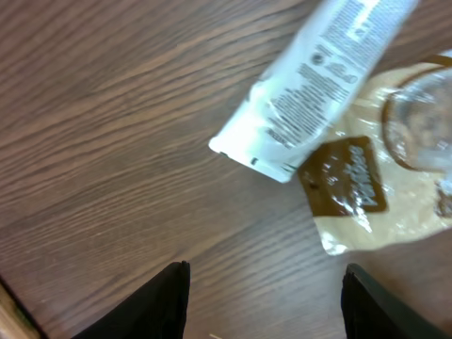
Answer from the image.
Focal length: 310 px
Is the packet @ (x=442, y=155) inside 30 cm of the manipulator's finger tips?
Yep
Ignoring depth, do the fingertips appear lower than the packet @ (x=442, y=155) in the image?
Yep
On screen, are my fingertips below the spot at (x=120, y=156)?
Yep
